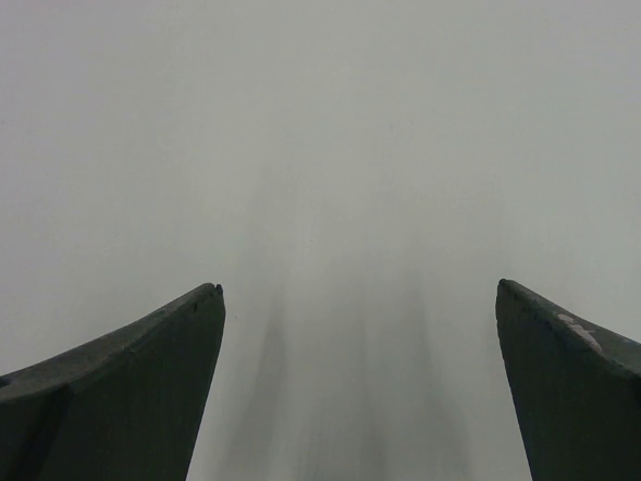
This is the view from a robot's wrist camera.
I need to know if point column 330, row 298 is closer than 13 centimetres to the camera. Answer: No.
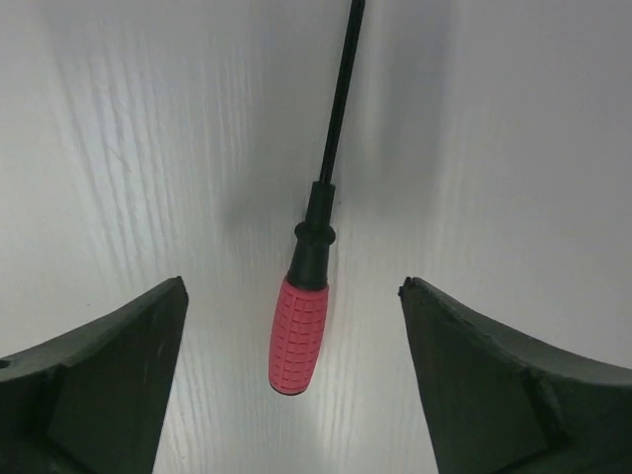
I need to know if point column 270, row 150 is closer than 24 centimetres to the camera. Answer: Yes.
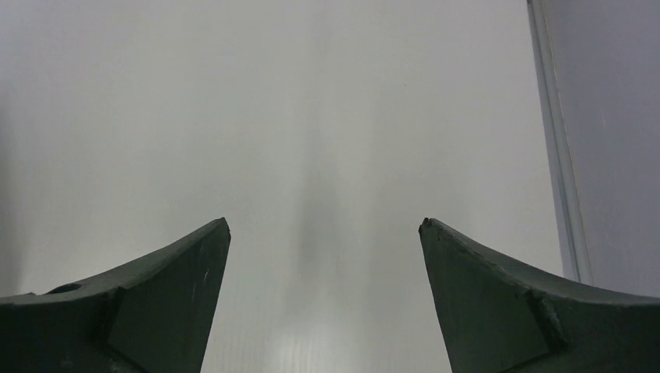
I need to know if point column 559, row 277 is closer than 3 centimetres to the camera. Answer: No.
